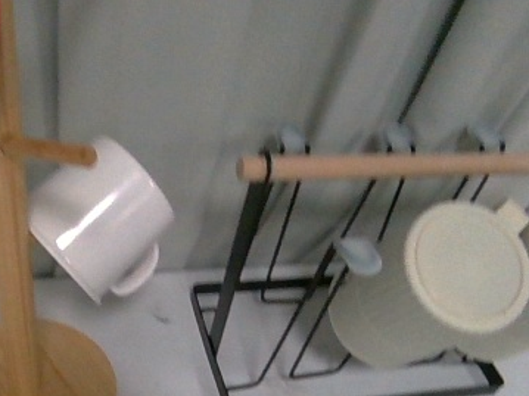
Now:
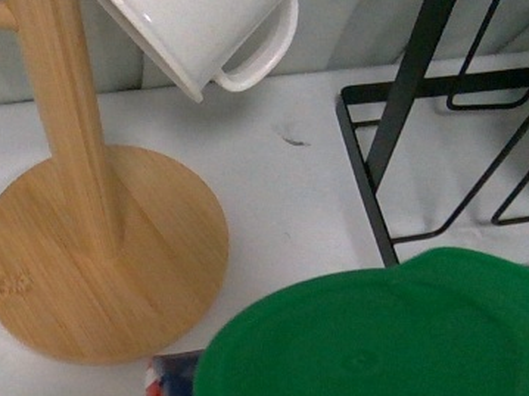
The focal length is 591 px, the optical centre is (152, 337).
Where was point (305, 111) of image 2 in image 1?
[169, 297]
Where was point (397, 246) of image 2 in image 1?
[229, 392]
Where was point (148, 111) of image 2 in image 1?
[57, 293]
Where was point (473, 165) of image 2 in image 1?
[280, 338]
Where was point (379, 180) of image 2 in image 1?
[217, 347]
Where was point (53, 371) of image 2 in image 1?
out of view
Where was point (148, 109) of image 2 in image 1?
[57, 292]
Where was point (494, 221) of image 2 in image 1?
[291, 376]
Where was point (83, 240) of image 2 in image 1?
[13, 387]
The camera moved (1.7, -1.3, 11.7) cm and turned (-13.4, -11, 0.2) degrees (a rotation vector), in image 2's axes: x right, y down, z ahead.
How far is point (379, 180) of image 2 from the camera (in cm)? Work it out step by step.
In image 1: (217, 347)
Lens distortion: small
With the camera's turn undone = (217, 347) rotated by (13.4, 11, -0.2) degrees = (339, 203)
Disparity in x = 339 − 379 = -40 px
Pixels from centre = 339 − 152 = 187 px
Depth = (focal length × move right − pixels from centre × move ahead) / disparity = (591 × 1.7 − 187 × 11.7) / (-40) = (1004.7 − 2187.9) / (-40) = -1183.2 / (-40) = 29.6 cm
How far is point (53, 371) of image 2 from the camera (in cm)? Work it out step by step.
In image 1: out of view, so can't triangulate
Depth ≈ 28.0 cm
